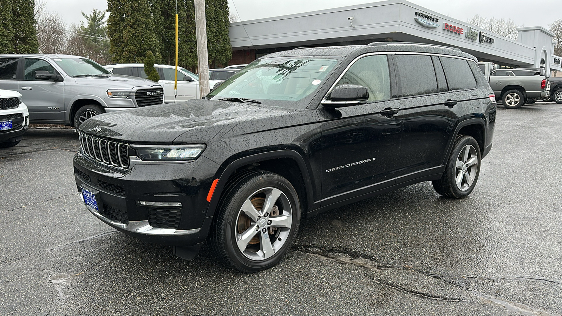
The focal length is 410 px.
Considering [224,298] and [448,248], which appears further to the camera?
[448,248]

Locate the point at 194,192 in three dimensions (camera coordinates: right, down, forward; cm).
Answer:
(-59, 23, 278)

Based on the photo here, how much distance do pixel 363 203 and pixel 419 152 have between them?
0.97 metres

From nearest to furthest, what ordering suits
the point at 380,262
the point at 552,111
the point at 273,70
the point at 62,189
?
the point at 380,262, the point at 273,70, the point at 62,189, the point at 552,111

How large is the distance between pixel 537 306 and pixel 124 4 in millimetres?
23428

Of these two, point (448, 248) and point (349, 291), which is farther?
point (448, 248)

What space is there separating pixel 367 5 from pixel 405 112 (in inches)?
859

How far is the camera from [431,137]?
4.46m

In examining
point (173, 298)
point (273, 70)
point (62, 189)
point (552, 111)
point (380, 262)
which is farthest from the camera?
point (552, 111)

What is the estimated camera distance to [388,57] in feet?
13.7

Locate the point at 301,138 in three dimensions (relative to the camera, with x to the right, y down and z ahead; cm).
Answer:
(16, -15, 330)

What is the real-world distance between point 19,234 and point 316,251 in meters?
2.88

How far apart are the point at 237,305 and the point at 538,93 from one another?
19292mm

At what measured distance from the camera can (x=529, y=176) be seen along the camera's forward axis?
6418mm

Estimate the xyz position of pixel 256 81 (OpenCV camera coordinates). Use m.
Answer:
(-0.24, -0.76, 4.10)

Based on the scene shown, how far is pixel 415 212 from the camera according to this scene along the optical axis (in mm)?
4676

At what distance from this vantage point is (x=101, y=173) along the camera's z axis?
3031 mm

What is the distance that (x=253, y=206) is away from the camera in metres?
3.15

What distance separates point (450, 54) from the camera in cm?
496

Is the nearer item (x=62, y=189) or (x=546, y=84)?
(x=62, y=189)

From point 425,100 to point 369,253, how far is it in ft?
5.99

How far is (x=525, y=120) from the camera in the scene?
14.3 m

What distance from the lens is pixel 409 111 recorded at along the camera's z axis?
13.8ft
